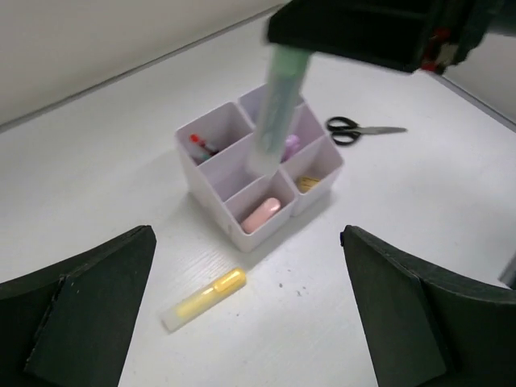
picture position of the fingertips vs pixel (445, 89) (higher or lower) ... Lower
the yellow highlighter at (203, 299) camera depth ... 409 millimeters
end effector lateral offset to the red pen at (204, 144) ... Left: 66 millimeters
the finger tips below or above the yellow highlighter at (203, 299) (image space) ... Above
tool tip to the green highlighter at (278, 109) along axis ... 95 millimeters
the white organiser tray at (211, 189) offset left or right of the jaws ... Left: 53 millimeters
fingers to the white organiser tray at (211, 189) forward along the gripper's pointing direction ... 169 millimeters
